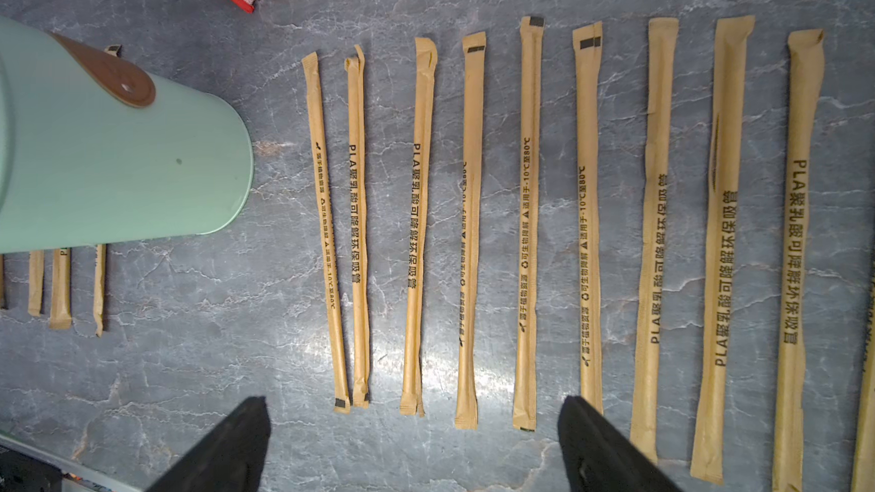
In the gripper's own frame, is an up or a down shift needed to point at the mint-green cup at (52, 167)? up
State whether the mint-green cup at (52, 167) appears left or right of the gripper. left
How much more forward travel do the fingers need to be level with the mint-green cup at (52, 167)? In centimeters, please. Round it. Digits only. 8
